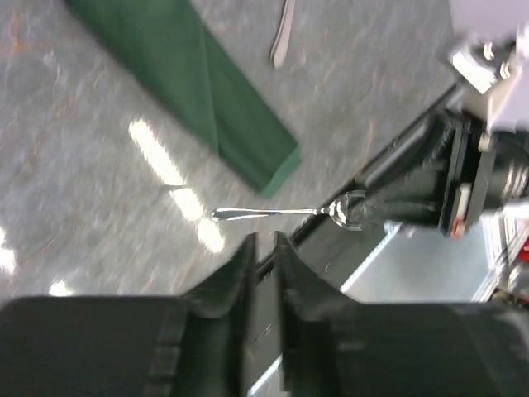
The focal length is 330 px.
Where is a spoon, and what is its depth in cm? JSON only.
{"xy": [245, 214], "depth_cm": 37.9}
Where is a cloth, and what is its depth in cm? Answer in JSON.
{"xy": [159, 39], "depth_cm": 27.7}
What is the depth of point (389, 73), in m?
0.500
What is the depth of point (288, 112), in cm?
39.4
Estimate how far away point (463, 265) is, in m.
0.767
